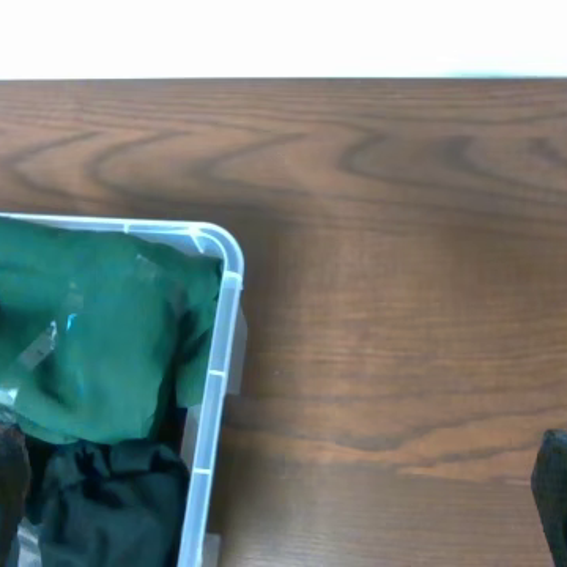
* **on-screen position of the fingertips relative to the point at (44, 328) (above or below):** below
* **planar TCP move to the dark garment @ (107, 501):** 9.0 cm to the left, 14.3 cm down
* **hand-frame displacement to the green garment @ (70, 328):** 12.3 cm to the left, 7.7 cm down, 18.5 cm forward
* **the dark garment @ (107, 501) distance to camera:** 26.4 cm
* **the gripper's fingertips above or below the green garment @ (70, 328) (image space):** below
